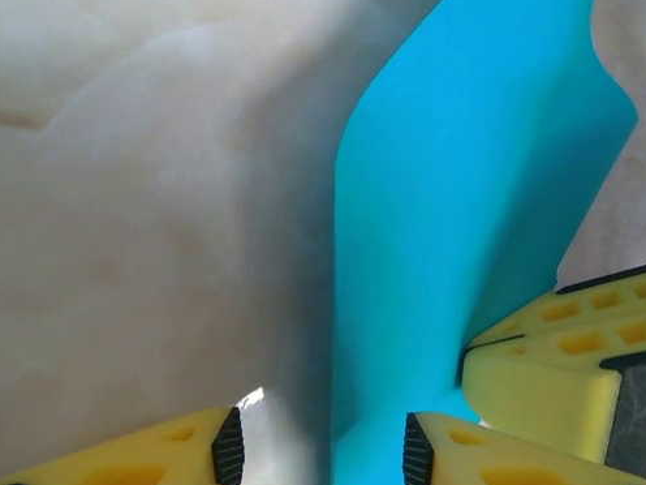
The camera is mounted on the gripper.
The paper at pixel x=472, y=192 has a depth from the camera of 12.7 cm.
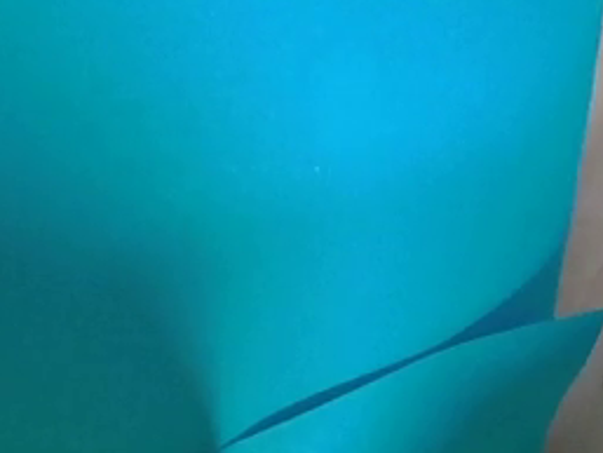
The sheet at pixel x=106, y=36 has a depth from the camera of 6.8 cm.
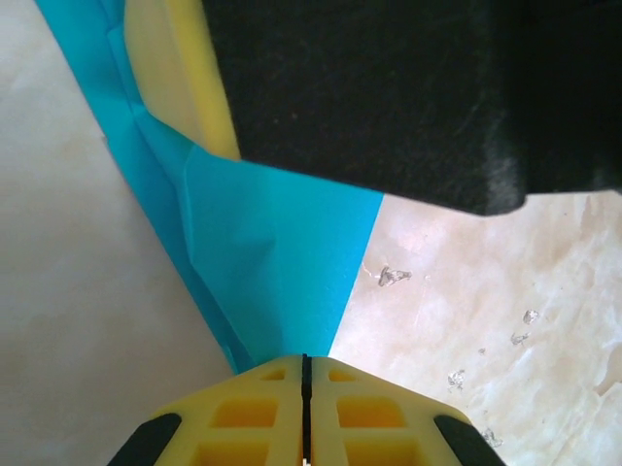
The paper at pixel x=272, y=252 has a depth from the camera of 9.6 cm.
